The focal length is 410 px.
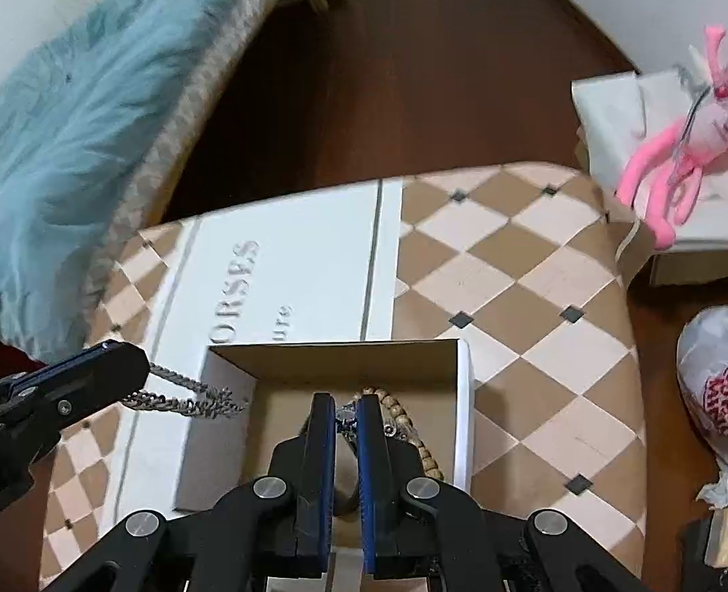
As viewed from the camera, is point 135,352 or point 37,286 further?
point 37,286

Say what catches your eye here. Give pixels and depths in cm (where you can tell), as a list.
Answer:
- open cardboard box [335,374]: 29.0 cm
- checkered table [536,280]: 29.7 cm
- pink stuffed toy [697,139]
- bed [80,126]: 52.8 cm

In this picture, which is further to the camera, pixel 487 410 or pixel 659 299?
pixel 659 299

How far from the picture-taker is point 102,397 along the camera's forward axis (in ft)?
0.390

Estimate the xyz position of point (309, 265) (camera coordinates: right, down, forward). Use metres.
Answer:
(-0.049, -0.028, 0.375)

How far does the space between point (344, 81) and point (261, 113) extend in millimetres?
333

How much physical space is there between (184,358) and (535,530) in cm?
36.7

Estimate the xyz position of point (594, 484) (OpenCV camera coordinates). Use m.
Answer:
(0.149, 0.119, 0.215)

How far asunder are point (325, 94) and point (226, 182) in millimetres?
475

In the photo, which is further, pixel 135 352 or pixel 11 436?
pixel 135 352

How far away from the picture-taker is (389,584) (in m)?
0.224

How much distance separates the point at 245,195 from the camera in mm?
1189

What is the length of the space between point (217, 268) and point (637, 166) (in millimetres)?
664

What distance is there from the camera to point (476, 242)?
0.331 meters

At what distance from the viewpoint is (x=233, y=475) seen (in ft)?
0.932

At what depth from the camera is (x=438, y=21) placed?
141.3 cm

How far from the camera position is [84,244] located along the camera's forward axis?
0.481m

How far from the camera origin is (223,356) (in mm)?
288
